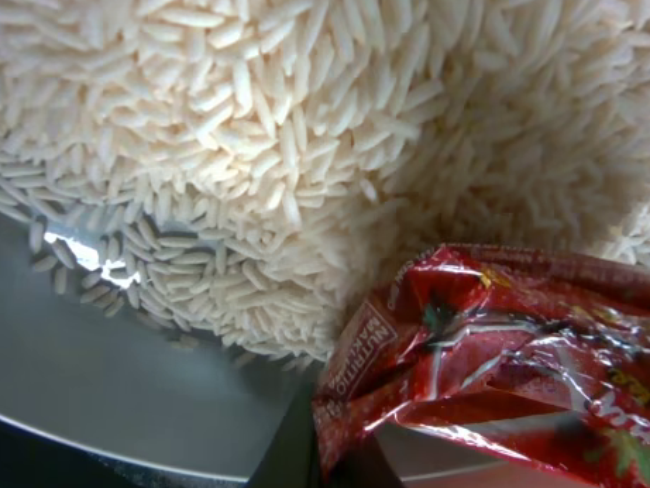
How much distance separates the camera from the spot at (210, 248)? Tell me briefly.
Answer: That's 0.083 meters.
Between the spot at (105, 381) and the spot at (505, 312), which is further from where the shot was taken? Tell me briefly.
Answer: Looks like the spot at (105, 381).
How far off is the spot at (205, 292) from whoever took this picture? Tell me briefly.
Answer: 0.089 meters.
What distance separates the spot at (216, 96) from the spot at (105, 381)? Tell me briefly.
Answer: It's about 0.064 meters.
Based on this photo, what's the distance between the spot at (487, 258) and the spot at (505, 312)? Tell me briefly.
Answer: Close to 0.009 meters.
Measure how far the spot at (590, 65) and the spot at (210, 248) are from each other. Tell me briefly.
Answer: Roughly 0.066 meters in a straight line.
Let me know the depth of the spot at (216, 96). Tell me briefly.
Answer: Close to 0.062 meters.
